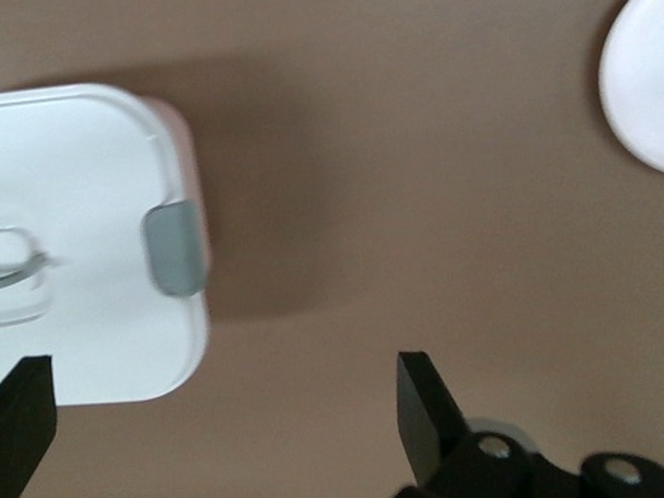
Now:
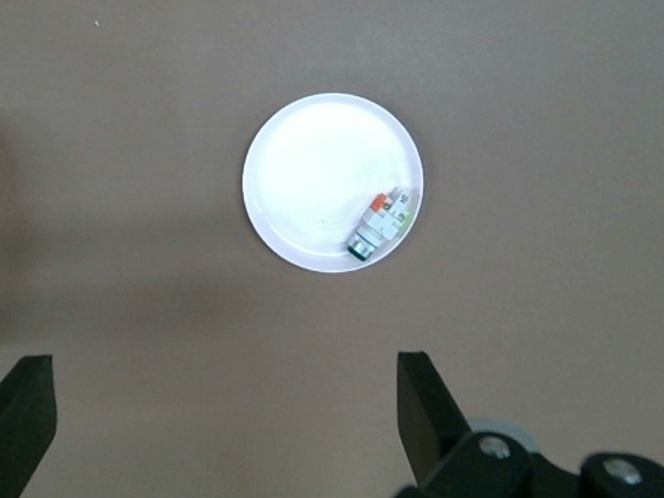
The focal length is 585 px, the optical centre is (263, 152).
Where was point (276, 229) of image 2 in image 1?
[646, 135]
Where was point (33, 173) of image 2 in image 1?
[325, 113]
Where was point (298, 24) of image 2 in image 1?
out of view
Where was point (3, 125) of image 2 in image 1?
[281, 61]
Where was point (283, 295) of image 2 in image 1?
[653, 212]
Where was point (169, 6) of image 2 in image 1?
out of view
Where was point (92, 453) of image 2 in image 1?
hidden
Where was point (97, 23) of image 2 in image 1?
out of view
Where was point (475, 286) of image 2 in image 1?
out of view
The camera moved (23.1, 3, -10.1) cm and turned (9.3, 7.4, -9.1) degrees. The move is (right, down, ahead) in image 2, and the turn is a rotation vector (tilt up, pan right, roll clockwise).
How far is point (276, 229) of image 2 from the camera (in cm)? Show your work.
In image 1: (646, 135)
Lens distortion: small
Corrected for the turn = (646, 135) rotated by (-9.3, -7.4, 9.1) degrees = (542, 280)
Parallax in x = 542 - 276 = 266 px
Pixels from centre = 542 - 263 = 279 px
Depth = (focal length * move right - pixels from centre * move ahead) / parallax = (585 * 23.1 - 279 * (-10.1)) / 266 = (13513.5 - (-2817.9)) / 266 = 16331.4 / 266 = 61.4 cm
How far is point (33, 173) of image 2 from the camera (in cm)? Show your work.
In image 1: (325, 113)
Lens distortion: small
Corrected for the turn = (325, 113) rotated by (-9.3, -7.4, 9.1) degrees = (247, 212)
Parallax in x = 247 - 33 = 214 px
Pixels from centre = 247 - 263 = -16 px
Depth = (focal length * move right - pixels from centre * move ahead) / parallax = (585 * 23.1 - (-16) * (-10.1)) / 214 = (13513.5 - 161.6) / 214 = 13351.9 / 214 = 62.4 cm
